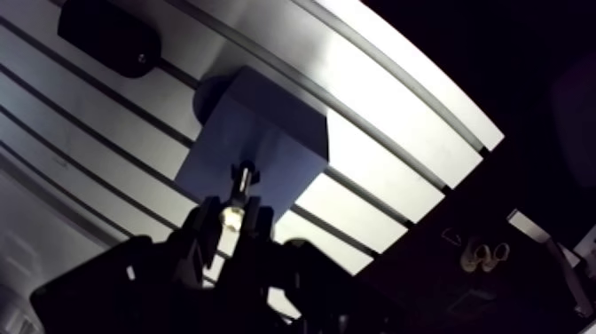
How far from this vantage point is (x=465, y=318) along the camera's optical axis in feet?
6.42

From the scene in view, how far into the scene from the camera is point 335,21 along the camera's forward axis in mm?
226

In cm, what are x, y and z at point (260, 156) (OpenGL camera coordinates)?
(-2.0, 1.2, -20.3)

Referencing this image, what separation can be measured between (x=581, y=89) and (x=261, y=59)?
85.7 centimetres

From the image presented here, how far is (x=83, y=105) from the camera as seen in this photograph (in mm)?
267

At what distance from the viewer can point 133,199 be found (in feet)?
1.08

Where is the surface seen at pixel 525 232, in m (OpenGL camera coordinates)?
(1.251, -0.303, -1.512)

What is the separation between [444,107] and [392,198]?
0.307 ft

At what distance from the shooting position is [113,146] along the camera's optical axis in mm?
293

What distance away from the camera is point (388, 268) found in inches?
66.87

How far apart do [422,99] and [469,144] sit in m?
0.06

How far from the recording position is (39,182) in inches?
12.73

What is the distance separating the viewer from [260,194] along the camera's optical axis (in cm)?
21.6

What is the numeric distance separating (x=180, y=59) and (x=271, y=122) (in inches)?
4.18

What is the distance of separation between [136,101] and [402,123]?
221mm

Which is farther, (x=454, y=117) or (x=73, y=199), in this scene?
(x=73, y=199)

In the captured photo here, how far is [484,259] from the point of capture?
58.21 inches

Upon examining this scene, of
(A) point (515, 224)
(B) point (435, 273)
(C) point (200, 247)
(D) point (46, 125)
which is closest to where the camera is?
(C) point (200, 247)

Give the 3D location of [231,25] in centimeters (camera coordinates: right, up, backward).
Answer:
(-4.6, 10.9, -22.6)

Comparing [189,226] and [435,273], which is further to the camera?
[435,273]

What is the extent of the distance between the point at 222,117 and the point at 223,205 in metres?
0.05

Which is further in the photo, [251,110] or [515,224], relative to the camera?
[515,224]

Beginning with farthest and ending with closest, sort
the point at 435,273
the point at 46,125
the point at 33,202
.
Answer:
the point at 435,273
the point at 33,202
the point at 46,125
